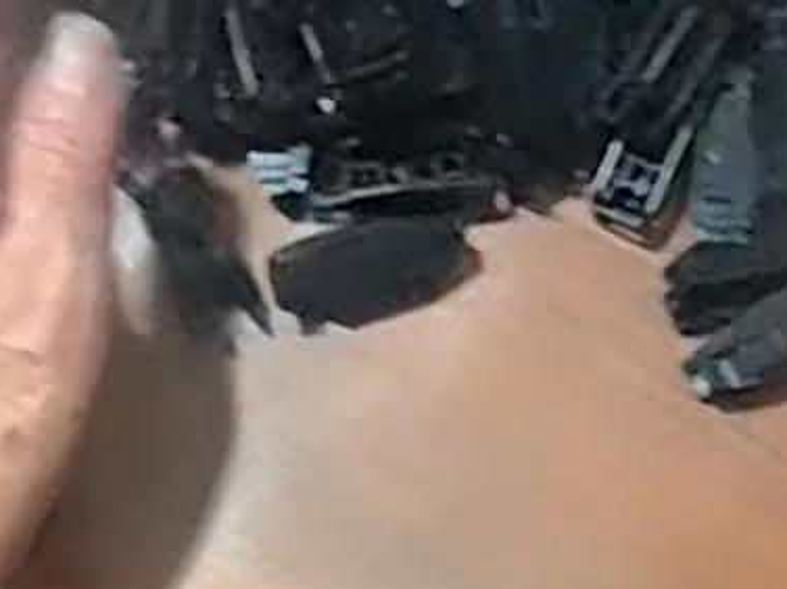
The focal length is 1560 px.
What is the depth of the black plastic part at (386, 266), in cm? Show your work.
Endpoints: (272, 299), (468, 242)
Actual size ≈ 5.1 cm
Size in the image = √((468 - 272)² + (299 - 242)²) = 204 px
Depth = focal length × actual size / size in the image = 1560 × 5.1 / 204 = 39.0 cm
